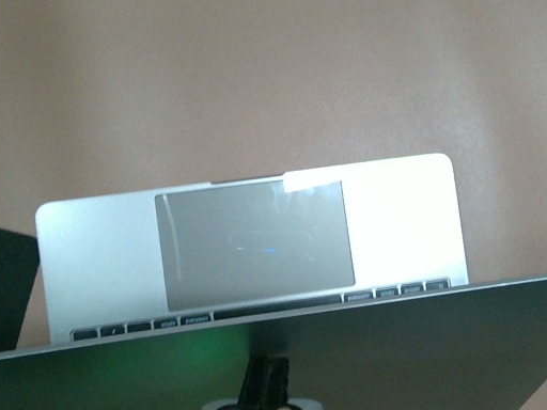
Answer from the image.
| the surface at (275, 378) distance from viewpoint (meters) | 0.140 |
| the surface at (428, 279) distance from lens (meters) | 0.296 |
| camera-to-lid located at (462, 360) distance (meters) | 0.174 |
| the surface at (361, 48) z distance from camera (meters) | 0.319 |
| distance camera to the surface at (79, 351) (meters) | 0.146 |
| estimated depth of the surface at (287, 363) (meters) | 0.155 |
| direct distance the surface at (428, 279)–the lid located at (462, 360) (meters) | 0.127 |
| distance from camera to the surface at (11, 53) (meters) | 0.320 |
